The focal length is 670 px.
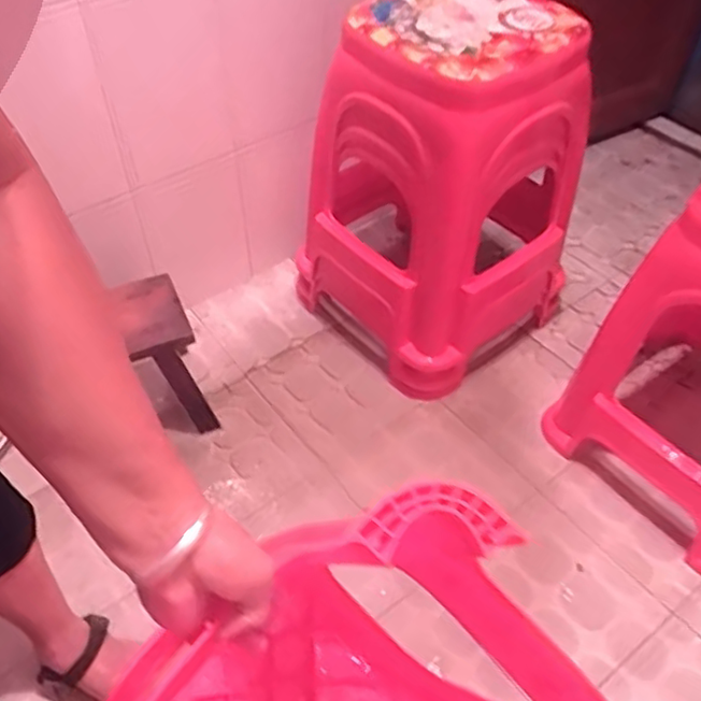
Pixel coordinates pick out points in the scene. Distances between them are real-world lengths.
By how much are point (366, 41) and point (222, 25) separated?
318 millimetres

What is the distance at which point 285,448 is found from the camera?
44.70 inches

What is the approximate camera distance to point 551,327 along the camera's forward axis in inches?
50.84

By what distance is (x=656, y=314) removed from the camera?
88.3cm

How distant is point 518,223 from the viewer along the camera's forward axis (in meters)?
1.291

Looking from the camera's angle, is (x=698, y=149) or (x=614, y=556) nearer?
(x=614, y=556)

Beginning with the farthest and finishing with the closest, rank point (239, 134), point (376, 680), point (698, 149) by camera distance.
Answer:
point (698, 149)
point (239, 134)
point (376, 680)

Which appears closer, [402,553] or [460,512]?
[460,512]

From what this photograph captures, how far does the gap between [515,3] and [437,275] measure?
0.386m

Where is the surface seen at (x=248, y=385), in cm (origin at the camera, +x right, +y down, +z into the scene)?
(-18.4, 6.3, 121.1)

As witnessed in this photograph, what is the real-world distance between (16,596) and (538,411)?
2.807 feet

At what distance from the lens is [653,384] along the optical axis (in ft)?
4.002

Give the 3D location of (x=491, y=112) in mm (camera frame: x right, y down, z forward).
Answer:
(165, -279, 799)

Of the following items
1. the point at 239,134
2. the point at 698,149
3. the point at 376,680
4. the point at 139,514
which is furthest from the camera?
the point at 698,149

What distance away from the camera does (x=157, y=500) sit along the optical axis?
38.2 centimetres

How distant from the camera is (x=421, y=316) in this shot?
3.591 ft

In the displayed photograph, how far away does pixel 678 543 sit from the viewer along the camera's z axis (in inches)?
39.24

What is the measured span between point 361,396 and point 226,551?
30.98 inches

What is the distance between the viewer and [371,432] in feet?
3.703

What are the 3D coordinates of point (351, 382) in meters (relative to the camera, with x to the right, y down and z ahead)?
(0.001, 0.057, 1.203)

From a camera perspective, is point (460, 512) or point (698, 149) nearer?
point (460, 512)

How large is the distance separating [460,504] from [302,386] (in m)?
0.822

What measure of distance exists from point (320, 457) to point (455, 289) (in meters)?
0.351
